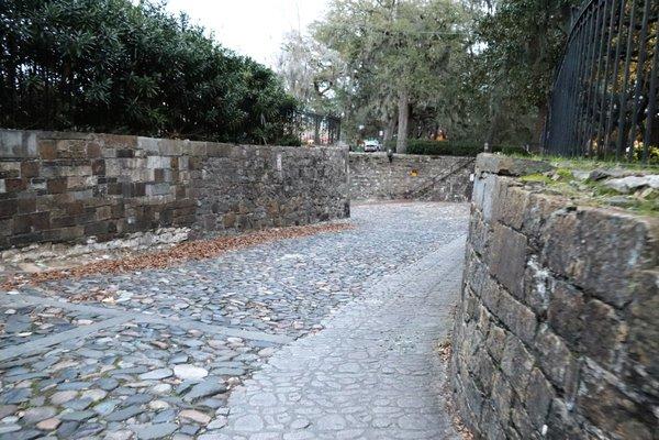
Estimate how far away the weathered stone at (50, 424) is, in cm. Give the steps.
Edges: (36, 426), (61, 421)
Actual size ~ 14.4 cm
Size in the image = sqrt((61 - 36)**2 + (426 - 421)**2) = 25 px
Focal length ~ 520 px
Depth = focal length * actual size / size in the image = 520 * 14.4 / 25 = 299.5 cm
